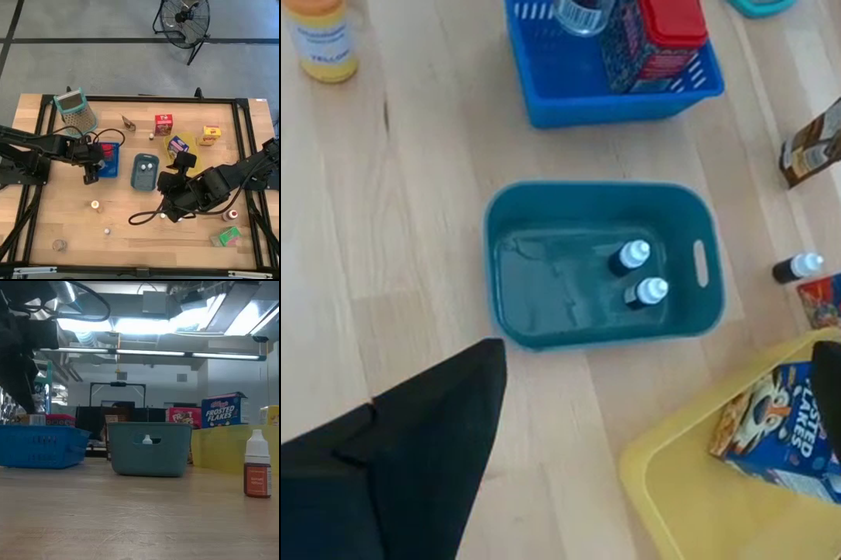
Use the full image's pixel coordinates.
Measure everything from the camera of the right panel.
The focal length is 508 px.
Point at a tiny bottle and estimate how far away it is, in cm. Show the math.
Location: (798, 270)
Opposite edges: (773, 274), (822, 260)
Size in the image = √((822 - 773)² + (274 - 260)²) = 51 px
True size ≈ 4.2 cm
Distance from the camera = focal length · true size / size in the image = 508 · 4.2 / 51 = 41.8 cm
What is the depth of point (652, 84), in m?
0.39
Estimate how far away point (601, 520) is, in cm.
34.0
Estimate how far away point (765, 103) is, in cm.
47.3
